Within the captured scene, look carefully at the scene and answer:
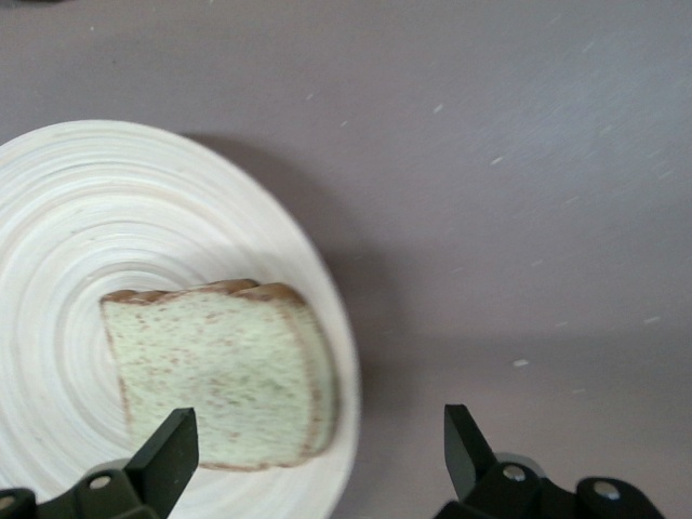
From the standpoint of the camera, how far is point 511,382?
245 mm

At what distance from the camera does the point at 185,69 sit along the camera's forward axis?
0.26 meters

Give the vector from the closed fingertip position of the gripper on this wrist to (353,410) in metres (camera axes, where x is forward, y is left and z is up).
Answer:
(0.057, -0.013, -0.019)

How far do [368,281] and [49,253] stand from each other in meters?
0.20

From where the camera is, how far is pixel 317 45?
0.24 metres

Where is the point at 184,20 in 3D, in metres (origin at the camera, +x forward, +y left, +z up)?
(0.252, 0.100, 0.147)

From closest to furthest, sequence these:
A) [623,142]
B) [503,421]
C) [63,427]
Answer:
1. [623,142]
2. [503,421]
3. [63,427]

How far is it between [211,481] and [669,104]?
333 mm

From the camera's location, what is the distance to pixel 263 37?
24.5cm

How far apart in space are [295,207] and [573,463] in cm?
22.5

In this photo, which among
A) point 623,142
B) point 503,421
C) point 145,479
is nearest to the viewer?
point 145,479

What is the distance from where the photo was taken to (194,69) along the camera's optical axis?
255 mm

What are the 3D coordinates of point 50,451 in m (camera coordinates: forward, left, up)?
(0.286, 0.206, -0.131)

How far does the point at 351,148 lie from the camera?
244mm

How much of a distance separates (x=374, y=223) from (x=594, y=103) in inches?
5.22

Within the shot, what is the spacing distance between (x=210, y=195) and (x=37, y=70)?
6.62 inches

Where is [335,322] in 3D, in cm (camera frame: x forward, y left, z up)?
(21.5, 0.7, -3.2)

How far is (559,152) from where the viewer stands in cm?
22.5

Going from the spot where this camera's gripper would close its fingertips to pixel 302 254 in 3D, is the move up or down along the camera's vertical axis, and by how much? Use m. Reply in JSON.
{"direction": "up", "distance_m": 0.063}

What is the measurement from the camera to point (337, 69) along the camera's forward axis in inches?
9.43

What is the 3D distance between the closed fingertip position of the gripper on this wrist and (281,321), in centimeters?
5.9

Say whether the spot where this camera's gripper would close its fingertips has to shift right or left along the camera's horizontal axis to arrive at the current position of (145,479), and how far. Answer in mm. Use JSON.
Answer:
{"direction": "left", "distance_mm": 45}

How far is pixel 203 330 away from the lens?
0.23 metres

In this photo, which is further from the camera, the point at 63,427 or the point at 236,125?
the point at 63,427

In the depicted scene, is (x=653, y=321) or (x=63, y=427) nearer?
(x=653, y=321)

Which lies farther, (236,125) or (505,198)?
(236,125)

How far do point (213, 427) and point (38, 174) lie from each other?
178 millimetres
